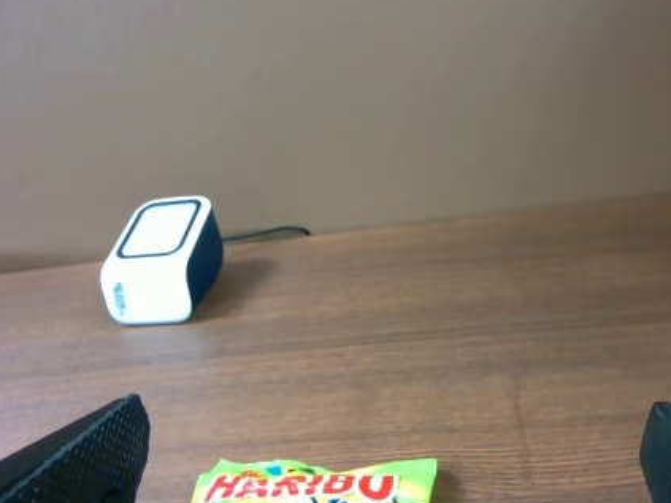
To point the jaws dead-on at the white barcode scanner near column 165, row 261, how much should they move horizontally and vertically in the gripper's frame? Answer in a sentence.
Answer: Shift 21.8 cm to the left and 15.0 cm down.
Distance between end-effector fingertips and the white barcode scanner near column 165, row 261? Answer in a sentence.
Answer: That's about 44.3 cm.
